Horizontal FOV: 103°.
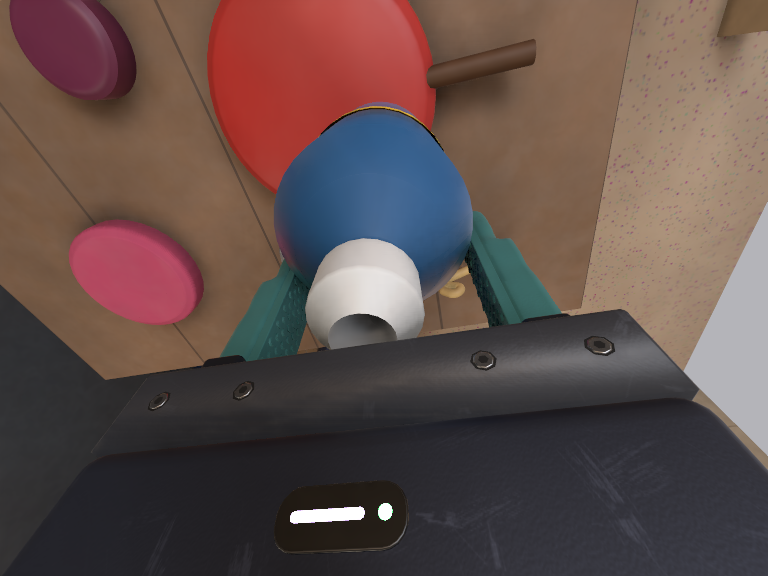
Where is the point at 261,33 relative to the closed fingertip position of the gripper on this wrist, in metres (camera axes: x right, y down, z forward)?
(-0.123, -0.234, 0.155)

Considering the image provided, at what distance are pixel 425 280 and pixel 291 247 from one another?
4.8 centimetres

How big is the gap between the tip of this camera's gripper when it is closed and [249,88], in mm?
305

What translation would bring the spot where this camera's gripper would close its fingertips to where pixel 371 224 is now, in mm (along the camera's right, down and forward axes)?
(-4, 3, -66)

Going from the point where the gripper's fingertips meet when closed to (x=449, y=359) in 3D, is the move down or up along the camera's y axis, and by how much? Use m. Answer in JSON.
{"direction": "down", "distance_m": 0.035}

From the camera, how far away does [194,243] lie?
0.487m

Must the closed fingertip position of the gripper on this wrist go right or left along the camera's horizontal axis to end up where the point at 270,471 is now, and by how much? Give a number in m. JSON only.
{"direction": "left", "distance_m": 0.019}

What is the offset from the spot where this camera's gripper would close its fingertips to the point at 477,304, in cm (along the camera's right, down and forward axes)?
(16.7, 5.0, 39.8)

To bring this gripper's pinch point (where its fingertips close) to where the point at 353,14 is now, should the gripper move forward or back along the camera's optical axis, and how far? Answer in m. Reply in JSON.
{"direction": "forward", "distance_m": 0.146}

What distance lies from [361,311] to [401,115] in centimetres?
11.5

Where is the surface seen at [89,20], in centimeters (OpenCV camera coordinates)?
(-29.7, -27.0, 30.8)

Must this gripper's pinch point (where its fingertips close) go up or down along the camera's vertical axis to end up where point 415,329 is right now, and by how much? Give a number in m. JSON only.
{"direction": "down", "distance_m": 0.031}

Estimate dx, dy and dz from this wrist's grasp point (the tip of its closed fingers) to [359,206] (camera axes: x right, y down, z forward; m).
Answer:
(-0.008, -0.003, -0.064)

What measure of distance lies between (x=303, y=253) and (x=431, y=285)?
0.149 ft

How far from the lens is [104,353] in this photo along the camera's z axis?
2.071 ft

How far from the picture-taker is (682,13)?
922 mm

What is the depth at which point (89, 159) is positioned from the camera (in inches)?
16.43

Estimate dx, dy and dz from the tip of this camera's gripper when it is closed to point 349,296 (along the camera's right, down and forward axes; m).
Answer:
(-0.008, 0.022, -0.085)

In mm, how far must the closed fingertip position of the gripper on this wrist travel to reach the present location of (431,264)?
57

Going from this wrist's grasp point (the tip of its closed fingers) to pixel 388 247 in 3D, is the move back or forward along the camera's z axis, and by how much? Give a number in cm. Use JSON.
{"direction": "back", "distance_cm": 7.3}
